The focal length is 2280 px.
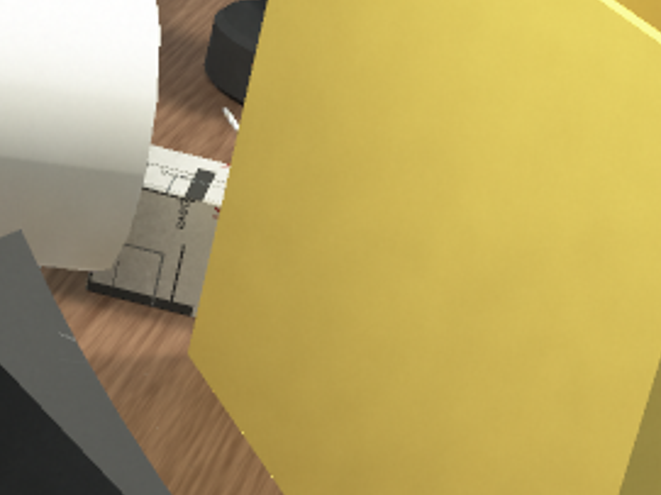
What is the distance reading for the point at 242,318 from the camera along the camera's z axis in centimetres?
83.8

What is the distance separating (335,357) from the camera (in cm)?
76.3

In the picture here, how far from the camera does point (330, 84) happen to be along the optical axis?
2.563 feet

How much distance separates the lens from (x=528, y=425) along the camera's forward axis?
642mm

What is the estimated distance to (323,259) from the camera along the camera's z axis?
2.550 feet
